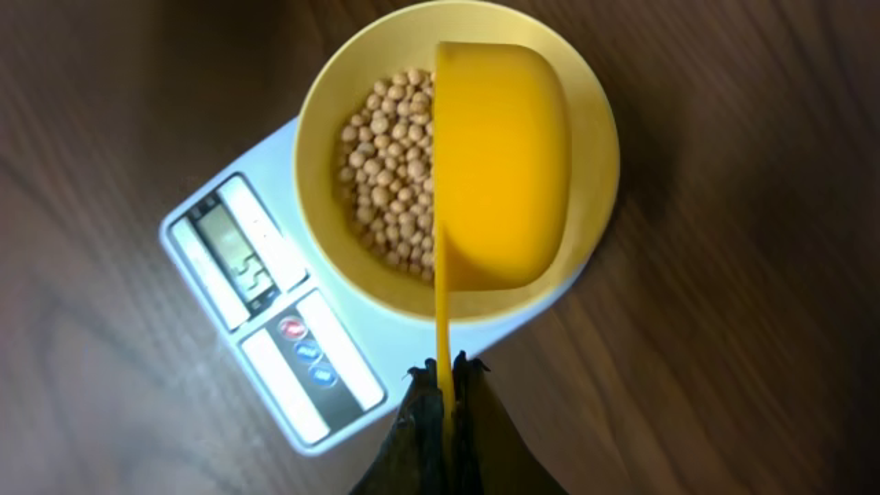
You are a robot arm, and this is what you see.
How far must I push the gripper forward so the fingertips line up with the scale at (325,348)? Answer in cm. 11.4 centimeters
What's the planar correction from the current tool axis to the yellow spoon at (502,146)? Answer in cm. 1.4 centimeters right, 5.1 centimeters up
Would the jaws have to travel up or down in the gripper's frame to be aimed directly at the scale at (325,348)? down
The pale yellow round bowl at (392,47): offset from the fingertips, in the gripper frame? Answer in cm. 1.8 centimeters left, 6.9 centimeters up, 11.8 centimeters forward
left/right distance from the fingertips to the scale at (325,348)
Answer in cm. 5.7 centimeters left
